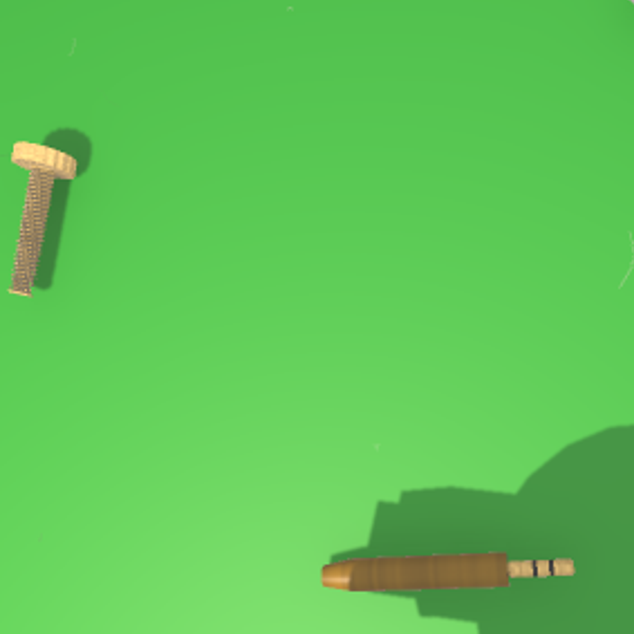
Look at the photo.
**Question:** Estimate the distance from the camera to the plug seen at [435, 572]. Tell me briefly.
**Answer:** Around 15 cm.

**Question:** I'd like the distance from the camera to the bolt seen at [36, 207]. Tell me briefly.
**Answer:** 19 cm.

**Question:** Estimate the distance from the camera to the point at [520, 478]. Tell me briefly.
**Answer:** That's 15 cm.

